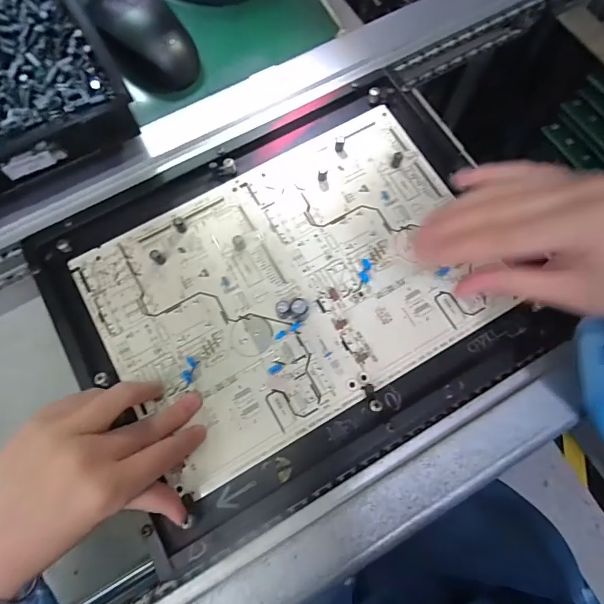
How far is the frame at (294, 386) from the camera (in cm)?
30.3
